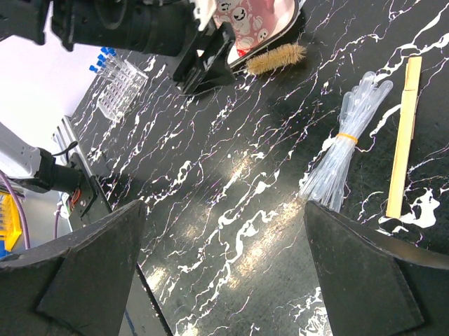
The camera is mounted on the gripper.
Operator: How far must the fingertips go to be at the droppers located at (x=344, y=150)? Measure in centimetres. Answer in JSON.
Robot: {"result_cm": 21.0}
